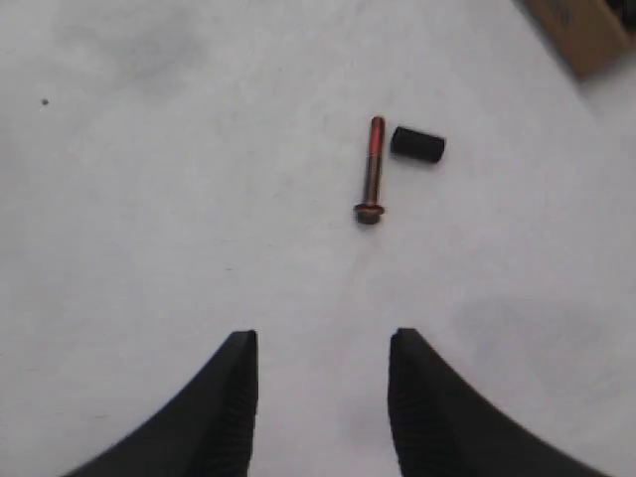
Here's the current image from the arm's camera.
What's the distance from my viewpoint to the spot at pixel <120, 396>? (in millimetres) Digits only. 308
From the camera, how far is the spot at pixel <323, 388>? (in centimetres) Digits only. 30.9
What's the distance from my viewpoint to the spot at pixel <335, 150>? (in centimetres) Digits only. 33.6
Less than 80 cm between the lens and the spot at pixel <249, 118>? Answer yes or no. yes
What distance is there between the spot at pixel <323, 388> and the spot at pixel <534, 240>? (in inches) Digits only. 6.6
